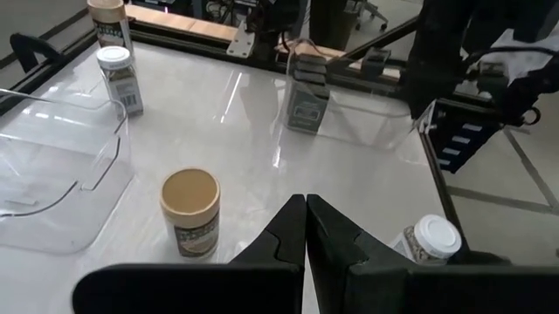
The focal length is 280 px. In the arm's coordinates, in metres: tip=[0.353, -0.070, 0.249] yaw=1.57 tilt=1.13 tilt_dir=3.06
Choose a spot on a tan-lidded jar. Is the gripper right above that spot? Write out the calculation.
Tan-lidded jar: pixel (190, 212)
Going straight down, the gripper lands: below the image
Offset right in the image ≈ -0.075 m
Offset up in the image ≈ 0.095 m
Image right, in the arm's axes = (cos(yaw), sin(yaw)) = (cos(1.57), sin(1.57)) = (0.001, 1.000)
Image up, in the arm's axes = (-sin(yaw), cos(yaw)) = (-1.000, 0.001)
Move = offset right × image right + offset up × image up = -0.075 × (0.001, 1.000) + 0.095 × (-1.000, 0.001) = (-0.095, -0.075) m
New position = tip + move = (0.353, -0.070) + (-0.095, -0.075) = (0.258, -0.145) m
Distance to move = √((-0.095)² + (-0.075)²) = 0.121 m
Lined up (within 0.02 m)? 0.121 ≥ 0.02, so no
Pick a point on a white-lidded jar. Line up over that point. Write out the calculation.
White-lidded jar: pixel (428, 242)
Going straight down, the gripper lands: below the image
Offset right in the image ≈ 0.166 m
Offset up in the image ≈ 0.077 m
Image right, in the arm's axes = (cos(yaw), sin(yaw)) = (cos(1.57), sin(1.57)) = (0.001, 1.000)
Image up, in the arm's axes = (-sin(yaw), cos(yaw)) = (-1.000, 0.001)
Move = offset right × image right + offset up × image up = 0.166 × (0.001, 1.000) + 0.077 × (-1.000, 0.001) = (-0.077, 0.166) m
New position = tip + move = (0.353, -0.070) + (-0.077, 0.166) = (0.276, 0.096) m
Distance to move = √((-0.077)² + 0.166²) = 0.183 m
Lined up before the move (within 0.02 m)? 0.183 ≥ 0.02, so no
